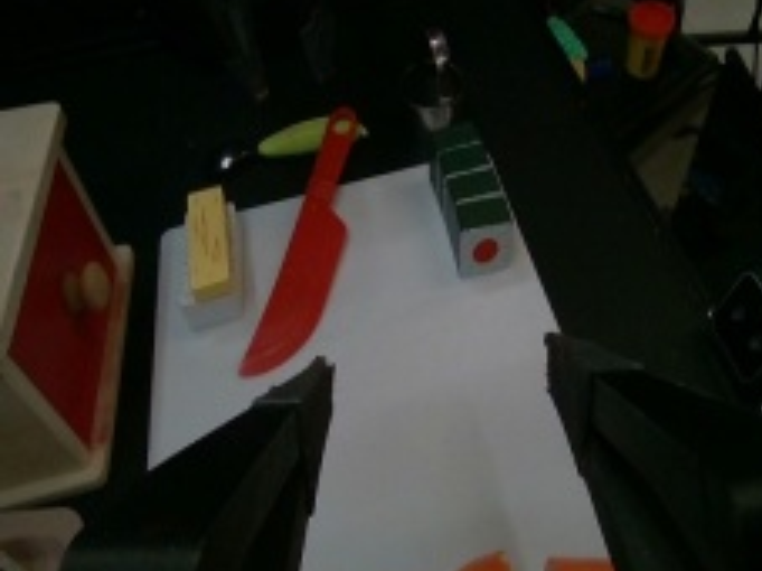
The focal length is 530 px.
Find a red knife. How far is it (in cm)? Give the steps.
Location: (307, 277)
Opposite edges: (271, 366), (358, 126)
Size in the image = √((358 − 271)² + (366 − 126)²) = 255 px
Physical size ≈ 18.1 cm
Distance from the camera = focal length × physical size / size in the image = 530 × 18.1 / 255 = 37.6 cm
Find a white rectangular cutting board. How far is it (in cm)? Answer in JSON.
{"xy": [448, 448], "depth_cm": 31.7}
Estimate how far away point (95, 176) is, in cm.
44.3
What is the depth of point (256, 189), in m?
0.430
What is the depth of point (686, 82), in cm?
79.6
